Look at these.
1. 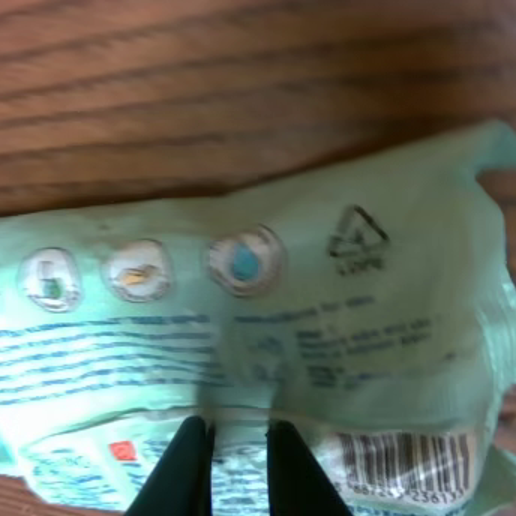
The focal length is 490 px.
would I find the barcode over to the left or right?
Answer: Right.
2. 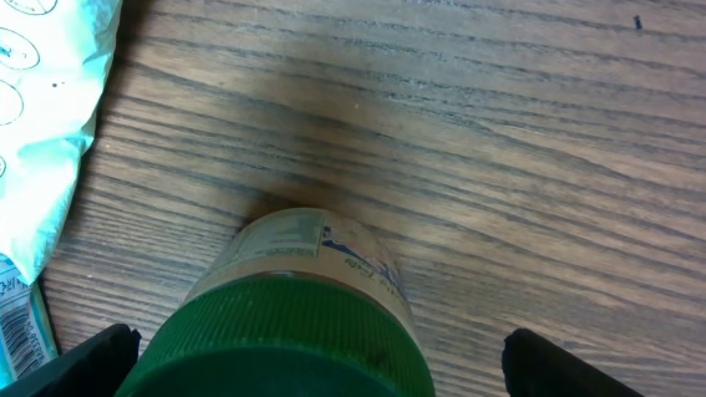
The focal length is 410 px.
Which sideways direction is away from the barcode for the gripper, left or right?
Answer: Right.
